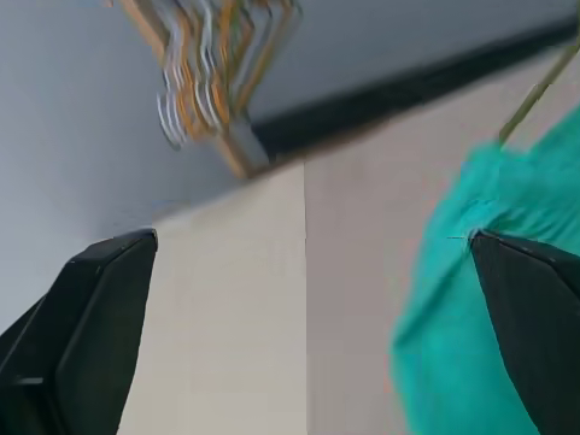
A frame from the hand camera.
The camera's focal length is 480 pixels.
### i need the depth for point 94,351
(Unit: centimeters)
The camera is 6.9 centimeters from point 94,351.

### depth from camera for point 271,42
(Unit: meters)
0.684 meters from the camera.

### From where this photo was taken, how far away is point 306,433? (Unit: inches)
Depth: 15.0 inches.

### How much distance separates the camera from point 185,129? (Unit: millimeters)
I'd say 551 millimeters.

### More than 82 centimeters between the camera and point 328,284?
Nope.

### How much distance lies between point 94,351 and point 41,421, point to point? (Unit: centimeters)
That's roughly 1.1 centimeters.

